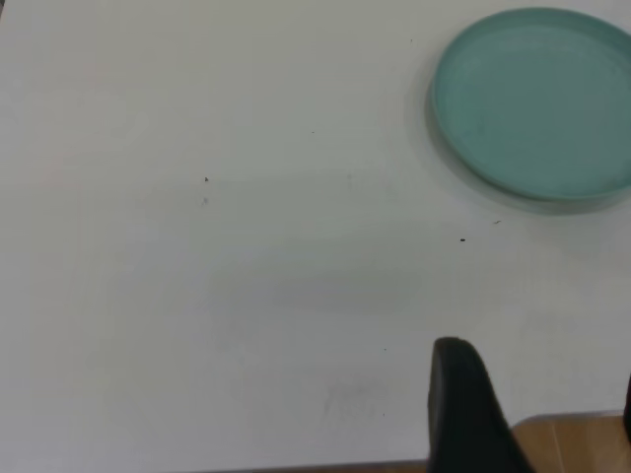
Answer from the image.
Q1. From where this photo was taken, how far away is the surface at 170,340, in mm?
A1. Roughly 439 mm.

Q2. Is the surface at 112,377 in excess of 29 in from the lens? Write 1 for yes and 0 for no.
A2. 0

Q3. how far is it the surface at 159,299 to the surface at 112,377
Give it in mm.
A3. That's roughly 64 mm.

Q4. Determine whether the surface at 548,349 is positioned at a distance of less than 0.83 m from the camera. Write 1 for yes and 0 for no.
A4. 1

